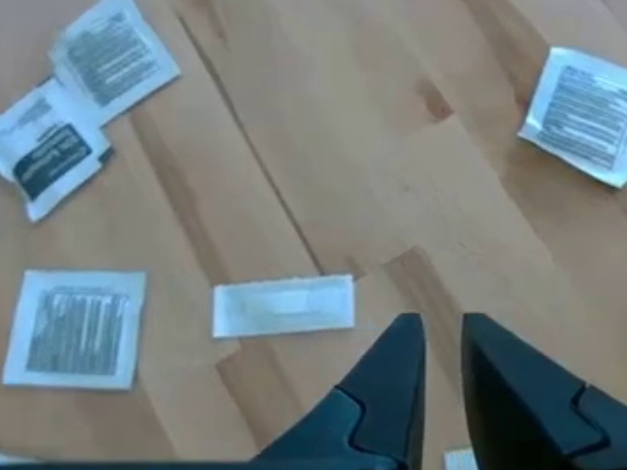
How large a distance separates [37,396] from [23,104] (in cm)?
13.9

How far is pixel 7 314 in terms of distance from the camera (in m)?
0.274

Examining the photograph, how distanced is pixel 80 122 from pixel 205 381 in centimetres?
13.8

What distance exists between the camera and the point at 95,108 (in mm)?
291

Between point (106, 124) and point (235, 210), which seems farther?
point (106, 124)

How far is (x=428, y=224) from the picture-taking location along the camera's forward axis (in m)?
0.243

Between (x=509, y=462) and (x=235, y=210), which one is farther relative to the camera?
(x=235, y=210)

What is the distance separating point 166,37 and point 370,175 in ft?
0.414

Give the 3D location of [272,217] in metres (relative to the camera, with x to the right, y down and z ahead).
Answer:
(-0.017, -0.008, 0.259)

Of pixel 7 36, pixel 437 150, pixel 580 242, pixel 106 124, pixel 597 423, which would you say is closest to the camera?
pixel 597 423

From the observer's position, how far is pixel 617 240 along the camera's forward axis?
0.223 metres

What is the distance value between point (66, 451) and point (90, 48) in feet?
0.616

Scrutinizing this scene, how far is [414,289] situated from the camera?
237mm

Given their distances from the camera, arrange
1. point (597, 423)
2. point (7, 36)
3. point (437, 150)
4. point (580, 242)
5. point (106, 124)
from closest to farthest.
point (597, 423)
point (580, 242)
point (437, 150)
point (106, 124)
point (7, 36)

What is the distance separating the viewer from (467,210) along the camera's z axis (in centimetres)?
24.0

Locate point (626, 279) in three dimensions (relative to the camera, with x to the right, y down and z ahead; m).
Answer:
(0.127, 0.018, 0.218)

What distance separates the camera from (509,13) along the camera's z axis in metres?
0.260

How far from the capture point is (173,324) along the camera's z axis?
256mm

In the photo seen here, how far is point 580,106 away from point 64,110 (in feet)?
0.789

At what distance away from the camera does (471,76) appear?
25.6 centimetres

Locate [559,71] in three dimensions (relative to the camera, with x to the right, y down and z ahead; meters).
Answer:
(0.110, -0.074, 0.245)

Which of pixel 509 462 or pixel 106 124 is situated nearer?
pixel 509 462

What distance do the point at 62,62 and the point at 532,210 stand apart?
23.6 cm
